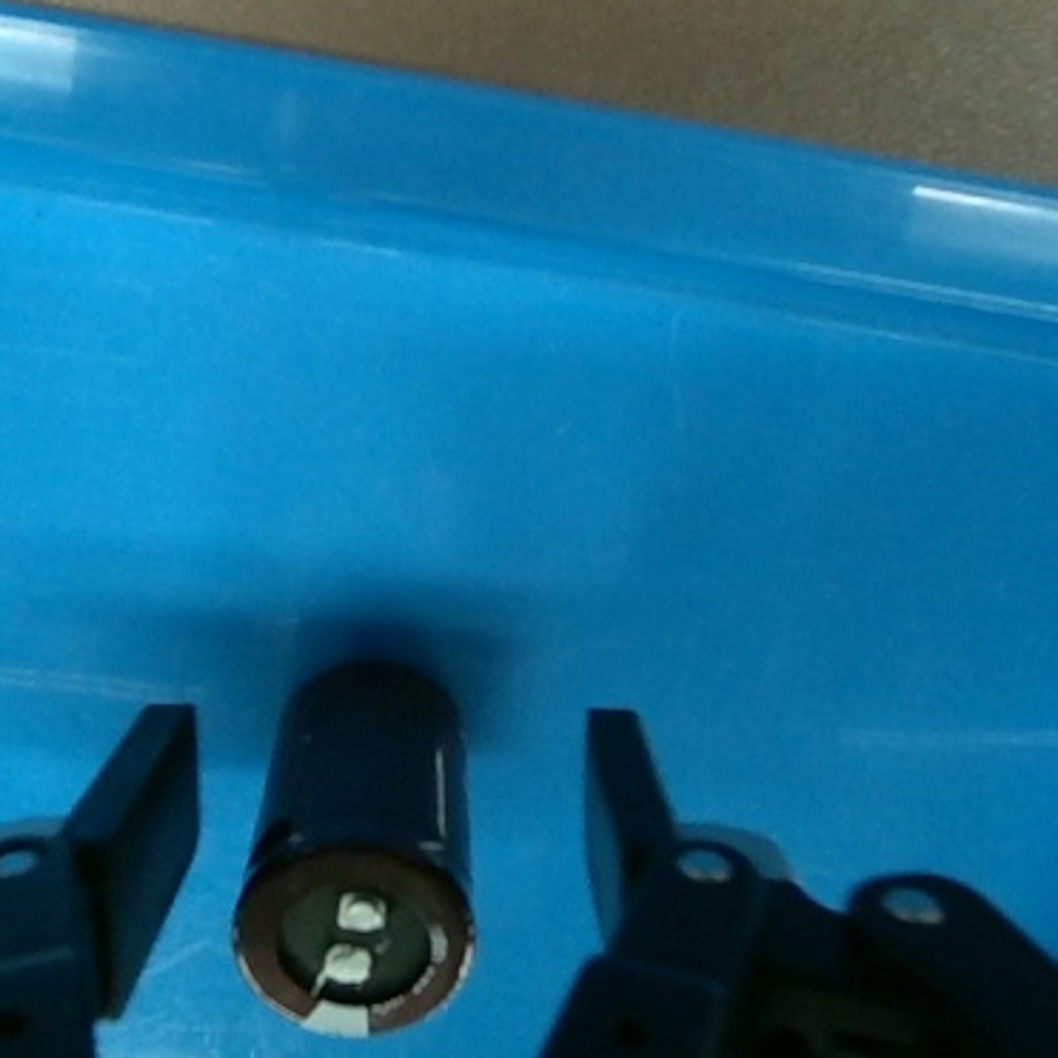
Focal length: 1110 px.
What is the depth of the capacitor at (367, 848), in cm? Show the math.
True span ≈ 2.7 cm
Edges: (255, 848), (466, 848)
Span in the image = 466 - 255 = 211 px
Distance = focal length × true span / span in the image = 1110 × 2.7 / 211 = 14.2 cm
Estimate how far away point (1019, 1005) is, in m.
0.09
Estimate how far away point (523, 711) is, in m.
0.17
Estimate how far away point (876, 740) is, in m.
0.18
